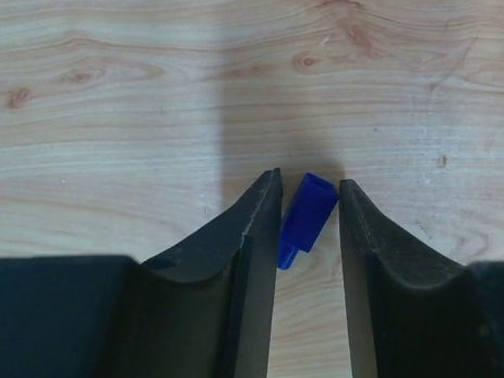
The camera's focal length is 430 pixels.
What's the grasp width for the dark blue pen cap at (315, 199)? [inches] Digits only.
0.5
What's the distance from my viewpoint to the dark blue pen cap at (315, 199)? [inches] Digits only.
5.7
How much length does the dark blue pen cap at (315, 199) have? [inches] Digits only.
1.4
